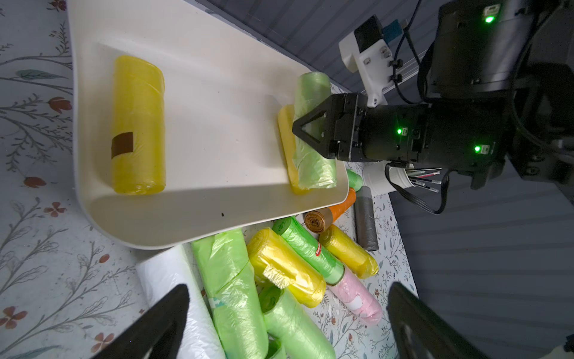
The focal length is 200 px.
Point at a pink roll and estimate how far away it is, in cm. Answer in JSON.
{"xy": [349, 289], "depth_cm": 34.6}
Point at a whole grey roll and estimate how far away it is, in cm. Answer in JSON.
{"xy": [365, 228], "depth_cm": 47.0}
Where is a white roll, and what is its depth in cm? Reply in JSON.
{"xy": [166, 271], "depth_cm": 18.0}
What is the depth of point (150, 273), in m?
0.176
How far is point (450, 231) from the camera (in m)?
0.616
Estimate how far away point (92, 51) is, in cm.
22.2
